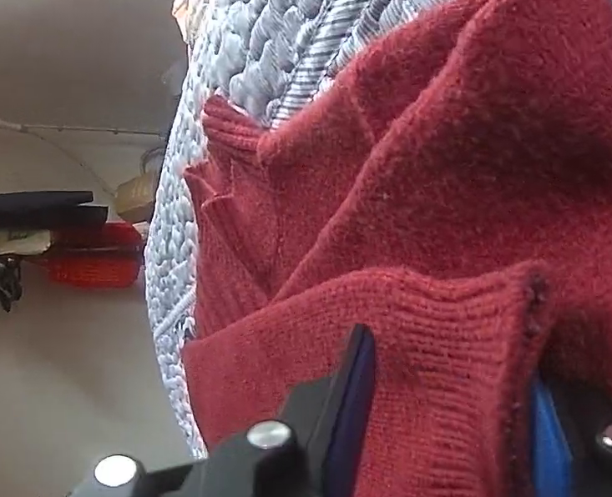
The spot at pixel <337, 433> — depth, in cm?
8.7 centimeters

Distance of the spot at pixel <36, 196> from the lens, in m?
1.843 meters

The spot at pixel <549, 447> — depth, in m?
0.076 meters

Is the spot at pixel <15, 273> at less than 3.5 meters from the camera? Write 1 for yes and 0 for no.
1

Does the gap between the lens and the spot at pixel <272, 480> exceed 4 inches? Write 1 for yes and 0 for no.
0

